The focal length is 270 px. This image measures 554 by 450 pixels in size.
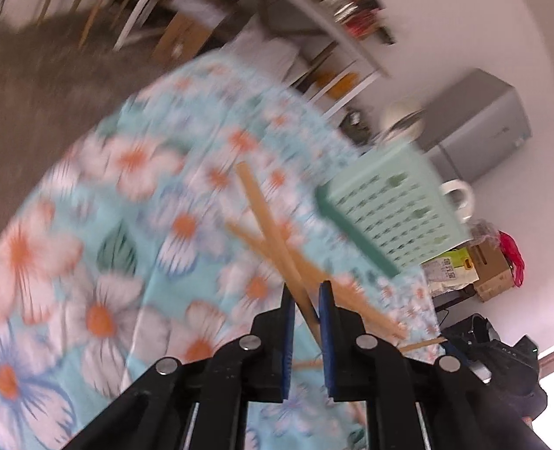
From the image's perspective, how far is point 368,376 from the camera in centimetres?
6.7

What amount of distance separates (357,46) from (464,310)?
183.3cm

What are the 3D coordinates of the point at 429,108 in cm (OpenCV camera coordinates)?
(135.5, -107.6, 198.4)

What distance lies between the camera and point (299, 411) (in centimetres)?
15.0

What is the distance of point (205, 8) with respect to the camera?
0.932m

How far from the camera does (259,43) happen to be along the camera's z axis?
125.2 centimetres

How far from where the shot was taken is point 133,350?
0.110m

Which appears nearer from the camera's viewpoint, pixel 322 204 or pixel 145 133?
pixel 145 133

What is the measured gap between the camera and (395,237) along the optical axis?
1.084ft

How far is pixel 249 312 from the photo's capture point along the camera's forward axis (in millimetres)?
173

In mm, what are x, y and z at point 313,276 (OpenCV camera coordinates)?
(32, 45, 231)

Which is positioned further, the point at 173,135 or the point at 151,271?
the point at 173,135

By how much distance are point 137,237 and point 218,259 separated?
5.6 centimetres

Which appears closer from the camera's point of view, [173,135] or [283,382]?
[283,382]

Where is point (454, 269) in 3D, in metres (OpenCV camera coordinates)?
(1.096, 0.281, 1.389)

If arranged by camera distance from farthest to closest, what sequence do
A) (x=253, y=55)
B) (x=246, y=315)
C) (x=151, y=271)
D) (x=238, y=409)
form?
(x=253, y=55) → (x=246, y=315) → (x=151, y=271) → (x=238, y=409)

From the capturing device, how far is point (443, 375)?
0.056m

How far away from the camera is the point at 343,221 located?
33.2 cm

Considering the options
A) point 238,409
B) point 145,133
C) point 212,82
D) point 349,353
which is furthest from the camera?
point 212,82

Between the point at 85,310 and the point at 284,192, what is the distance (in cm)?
20.2

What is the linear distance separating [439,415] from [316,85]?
198.3cm

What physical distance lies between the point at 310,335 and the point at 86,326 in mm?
160

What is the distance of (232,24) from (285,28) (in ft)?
1.848
